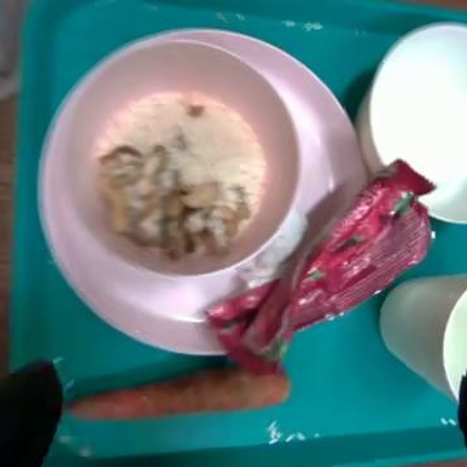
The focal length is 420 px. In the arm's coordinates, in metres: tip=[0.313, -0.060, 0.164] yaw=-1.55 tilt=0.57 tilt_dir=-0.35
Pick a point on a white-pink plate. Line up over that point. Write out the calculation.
White-pink plate: pixel (152, 305)
Where the gripper would land: (200, 310)
Offset right in the picture ≈ -0.027 m
Offset up in the picture ≈ 0.004 m
Picture right, in the arm's axes = (cos(yaw), sin(yaw)) = (cos(-1.55), sin(-1.55)) = (0.021, -1.000)
Picture up, in the arm's axes = (-sin(yaw), cos(yaw)) = (1.000, 0.021)
Move = offset right × picture right + offset up × picture up = -0.027 × (0.021, -1.000) + 0.004 × (1.000, 0.021) = (0.003, 0.027) m
Target = tip + move = (0.313, -0.060) + (0.003, 0.027) = (0.316, -0.033) m
Distance to move = √(0.003² + 0.027²) = 0.027 m
Already lined up (within 0.02 m)? 0.027 ≥ 0.02, so no
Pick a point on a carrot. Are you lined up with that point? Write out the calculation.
Carrot: pixel (222, 389)
Where the gripper would land: (200, 310)
Offset right in the picture ≈ 0.012 m
Offset up in the picture ≈ -0.042 m
Picture right, in the arm's axes = (cos(yaw), sin(yaw)) = (cos(-1.55), sin(-1.55)) = (0.021, -1.000)
Picture up, in the arm's axes = (-sin(yaw), cos(yaw)) = (1.000, 0.021)
Move = offset right × picture right + offset up × picture up = 0.012 × (0.021, -1.000) + (-0.042) × (1.000, 0.021) = (-0.042, -0.013) m
Target = tip + move = (0.313, -0.060) + (-0.042, -0.013) = (0.271, -0.073) m
Distance to move = √((-0.042)² + (-0.013)²) = 0.044 m
Lined up (within 0.02 m)? 0.044 ≥ 0.02, so no
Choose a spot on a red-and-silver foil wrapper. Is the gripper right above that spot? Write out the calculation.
Red-and-silver foil wrapper: pixel (374, 245)
Where the gripper would land: (200, 310)
Offset right in the picture ≈ 0.081 m
Offset up in the picture ≈ 0.037 m
Picture right, in the arm's axes = (cos(yaw), sin(yaw)) = (cos(-1.55), sin(-1.55)) = (0.021, -1.000)
Picture up, in the arm's axes = (-sin(yaw), cos(yaw)) = (1.000, 0.021)
Move = offset right × picture right + offset up × picture up = 0.081 × (0.021, -1.000) + 0.037 × (1.000, 0.021) = (0.039, -0.080) m
Target = tip + move = (0.313, -0.060) + (0.039, -0.080) = (0.352, -0.140) m
Distance to move = √(0.039² + (-0.080)²) = 0.089 m
Lined up (within 0.02 m)? 0.089 ≥ 0.02, so no
